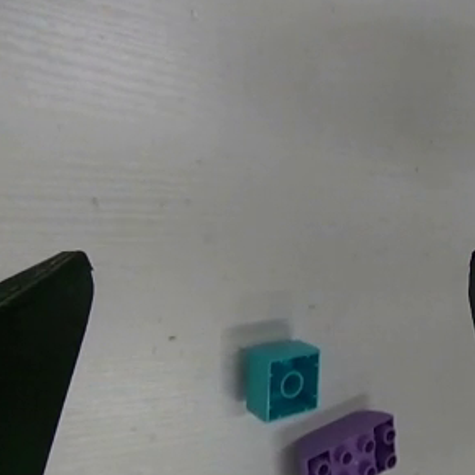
So how far away from us is the teal brick at (283, 369) in this picture, in centimetres? Reply in plain English.
The depth of the teal brick at (283, 369) is 31.1 centimetres.
how wide is the teal brick at (283, 369), more than 2 centimetres?
Yes
What is the distance between the camera and the purple two-by-four brick at (345, 454), in centimetres? Reply in plain English.
Seen from the camera, the purple two-by-four brick at (345, 454) lies at a depth of 33.5 centimetres.
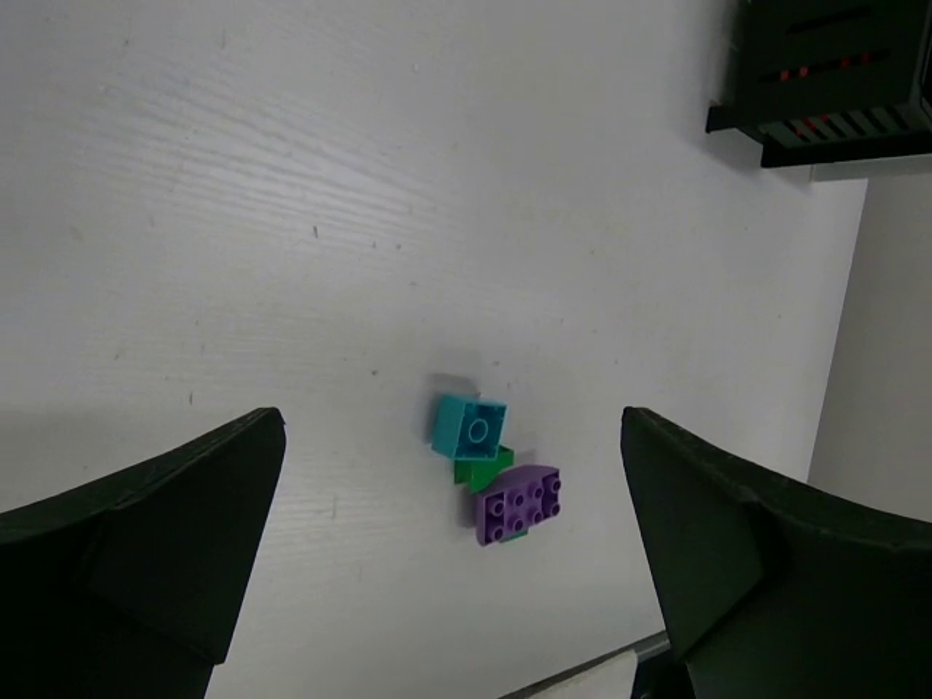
So how far away from us is the purple brick at (519, 501) in this picture, in centimetres? Reply in plain English.
The depth of the purple brick at (519, 501) is 33.6 centimetres.
how wide is the purple brick at (519, 501), more than 4.7 centimetres?
No
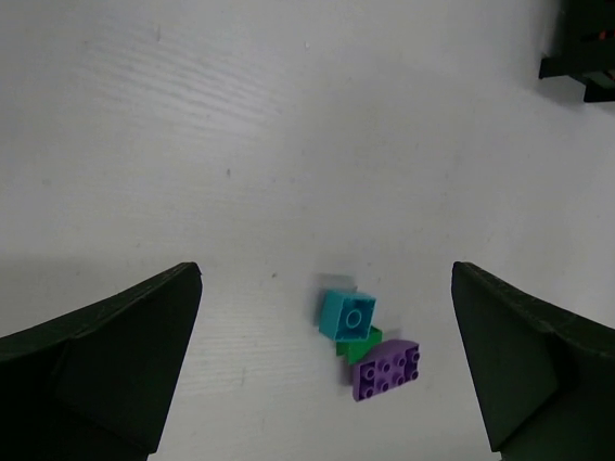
So how far away from us is the green brick at (354, 351) in this picture, in centimetres? Reply in plain English.
The depth of the green brick at (354, 351) is 31.2 centimetres.
how wide is the purple two-by-four brick at (391, 365), more than 2.1 centimetres?
Yes
